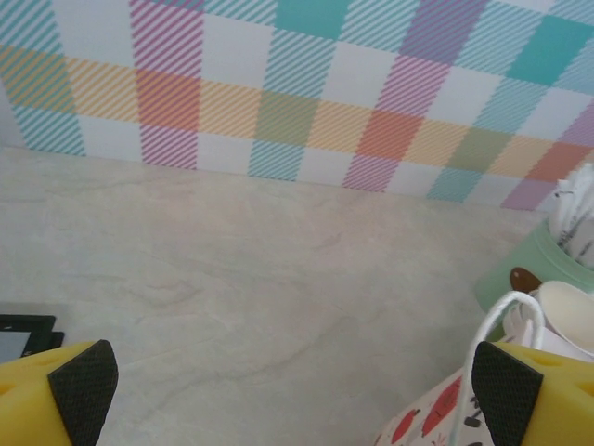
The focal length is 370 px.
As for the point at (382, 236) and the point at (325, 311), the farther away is the point at (382, 236).
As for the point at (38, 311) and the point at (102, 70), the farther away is the point at (102, 70).
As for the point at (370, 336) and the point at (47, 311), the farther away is the point at (370, 336).
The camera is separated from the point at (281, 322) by 47.1 cm.
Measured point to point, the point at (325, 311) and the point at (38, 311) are 34.5 cm apart.
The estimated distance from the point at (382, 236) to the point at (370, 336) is 19.3 cm.
